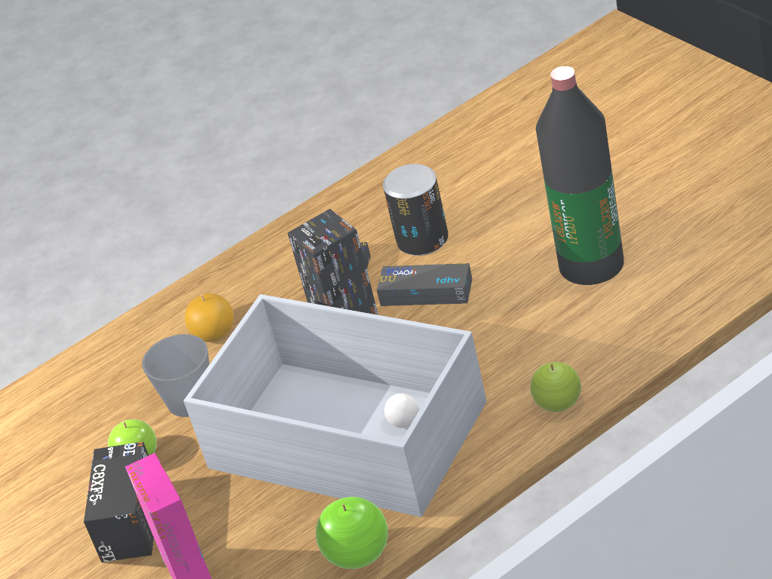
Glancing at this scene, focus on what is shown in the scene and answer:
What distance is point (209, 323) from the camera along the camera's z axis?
7.990 ft

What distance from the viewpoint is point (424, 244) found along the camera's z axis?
2.514 meters

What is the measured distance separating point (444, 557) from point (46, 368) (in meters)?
0.830

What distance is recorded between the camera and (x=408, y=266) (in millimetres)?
2472

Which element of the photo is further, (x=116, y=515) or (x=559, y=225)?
(x=559, y=225)

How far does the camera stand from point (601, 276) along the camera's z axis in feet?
7.909

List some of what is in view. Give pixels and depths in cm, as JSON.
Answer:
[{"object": "bottle", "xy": [579, 183], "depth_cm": 230.9}]

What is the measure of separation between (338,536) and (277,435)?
169mm

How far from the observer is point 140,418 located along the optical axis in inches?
93.95

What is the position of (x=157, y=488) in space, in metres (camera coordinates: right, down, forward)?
(-0.256, 0.224, 2.043)

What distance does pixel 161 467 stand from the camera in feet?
6.785

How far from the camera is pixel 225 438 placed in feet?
7.318

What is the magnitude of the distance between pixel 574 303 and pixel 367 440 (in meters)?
0.426

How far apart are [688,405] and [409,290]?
2.962ft

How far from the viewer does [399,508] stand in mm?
2170

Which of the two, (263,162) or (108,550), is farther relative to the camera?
(263,162)

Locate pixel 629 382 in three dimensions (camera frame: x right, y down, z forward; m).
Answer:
(0.303, 0.116, 2.266)
